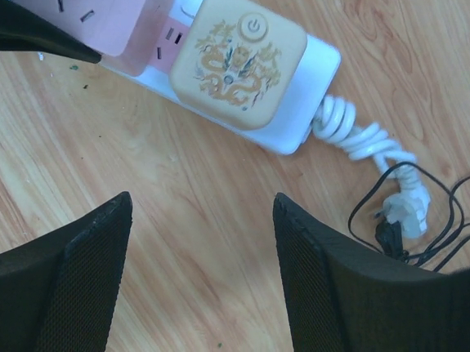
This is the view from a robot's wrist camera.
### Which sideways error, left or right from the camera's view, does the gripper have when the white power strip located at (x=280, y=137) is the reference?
left

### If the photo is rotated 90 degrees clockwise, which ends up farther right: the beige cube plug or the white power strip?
the beige cube plug

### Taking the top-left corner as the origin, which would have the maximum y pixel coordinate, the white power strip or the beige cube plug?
the white power strip

